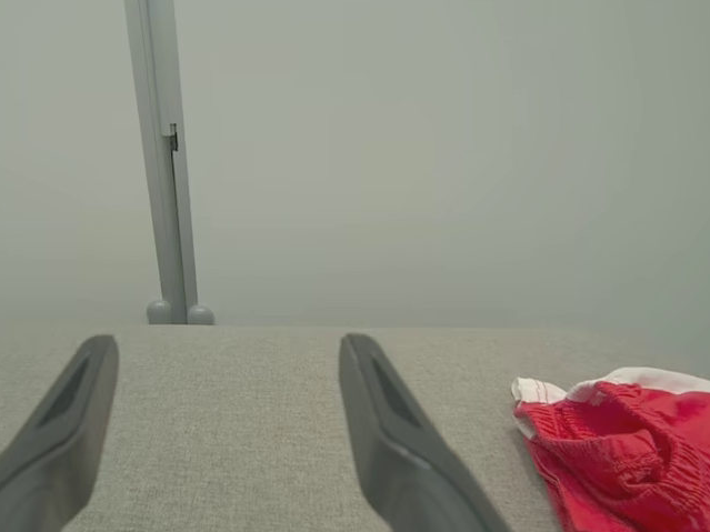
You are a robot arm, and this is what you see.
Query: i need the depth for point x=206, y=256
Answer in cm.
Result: It's about 75.8 cm away.
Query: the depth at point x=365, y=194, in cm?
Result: It's 74.4 cm away.
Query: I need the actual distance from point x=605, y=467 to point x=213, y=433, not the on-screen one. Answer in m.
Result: About 0.208 m apart.
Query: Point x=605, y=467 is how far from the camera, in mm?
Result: About 285 mm.
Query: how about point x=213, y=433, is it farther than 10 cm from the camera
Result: yep
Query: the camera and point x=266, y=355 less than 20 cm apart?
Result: nope
